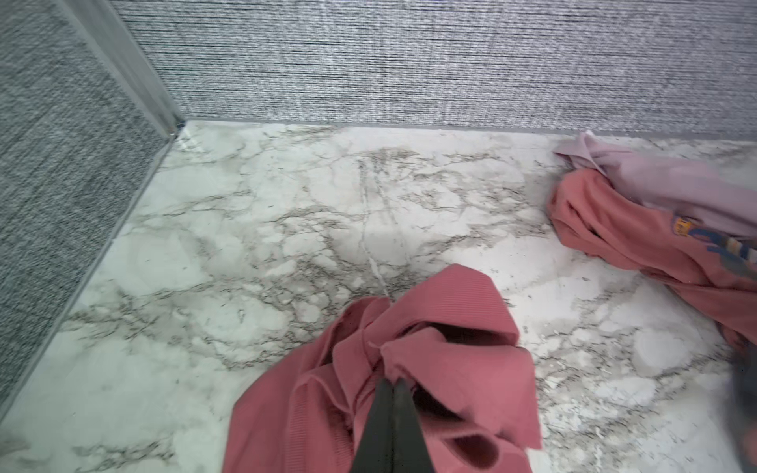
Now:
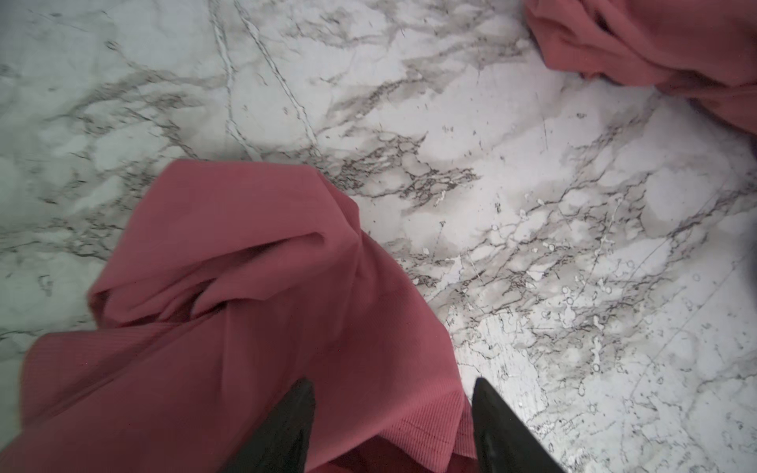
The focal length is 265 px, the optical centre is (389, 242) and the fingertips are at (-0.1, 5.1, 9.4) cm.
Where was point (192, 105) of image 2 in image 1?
[342, 228]
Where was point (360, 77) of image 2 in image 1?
[441, 229]
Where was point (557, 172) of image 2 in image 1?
[568, 313]
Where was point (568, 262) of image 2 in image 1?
[575, 380]
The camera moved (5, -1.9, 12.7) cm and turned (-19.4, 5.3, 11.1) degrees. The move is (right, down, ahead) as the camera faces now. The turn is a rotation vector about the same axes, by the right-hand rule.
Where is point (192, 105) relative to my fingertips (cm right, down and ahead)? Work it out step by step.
Same point in image 1: (342, 228)
Lens distortion: small
With the camera's turn undone = (342, 228) rotated by (19.4, -5.3, -11.1) degrees = (300, 145)
Parallax in x = 300 - 192 = 108 px
Pixels from centre = 300 - 389 = -89 px
Depth = (focal length × move right - pixels from centre × move ahead) / parallax = (265 × 5 - (-89) × 12.7) / 108 = (1325 - (-1130.3)) / 108 = 2455.3 / 108 = 22.7 cm
Right of the camera ≈ -16.9 cm
Down from the camera ≈ -11.0 cm
From the fingertips = (right, down, depth) - fingertips = (-16.9, -11.0, 22.7) - (-0.1, 5.1, 9.4) = (-16.8, -16.1, 13.3) cm
If I closed now, would that point be between the fingertips? no
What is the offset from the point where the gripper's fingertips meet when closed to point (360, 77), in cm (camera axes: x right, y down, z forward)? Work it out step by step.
Same point in image 1: (441, 229)
Lens distortion: small, but non-square pixels can throw off triangulation
Depth ≈ 23.6 cm
Right of the camera ≈ -2.6 cm
Down from the camera ≈ -13.8 cm
From the fingertips = (right, down, depth) - fingertips = (-2.6, -13.8, 23.6) - (-0.1, 5.1, 9.4) = (-2.5, -18.9, 14.2) cm
If I closed now, would that point be between the fingertips? no
